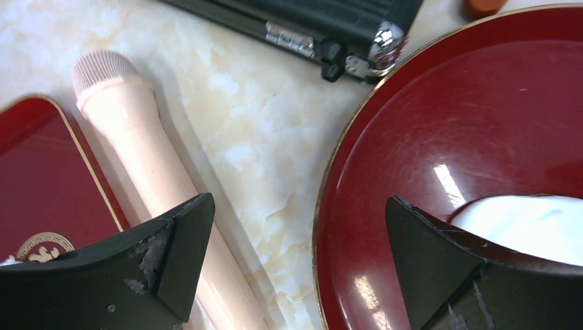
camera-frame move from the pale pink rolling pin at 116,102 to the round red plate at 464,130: 23.4 cm right, 1.7 cm down and 1.0 cm forward
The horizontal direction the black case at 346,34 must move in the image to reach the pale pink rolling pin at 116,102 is left.
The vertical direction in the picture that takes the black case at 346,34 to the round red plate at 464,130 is down.
